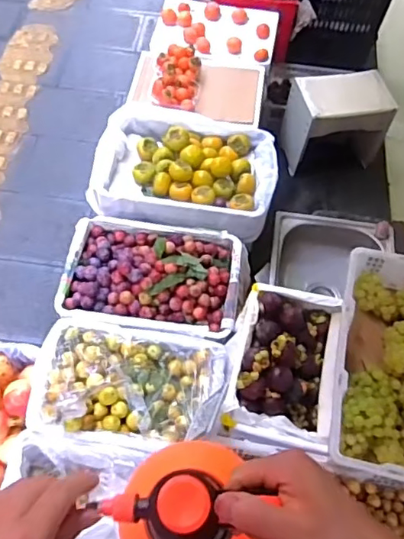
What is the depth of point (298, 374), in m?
1.21
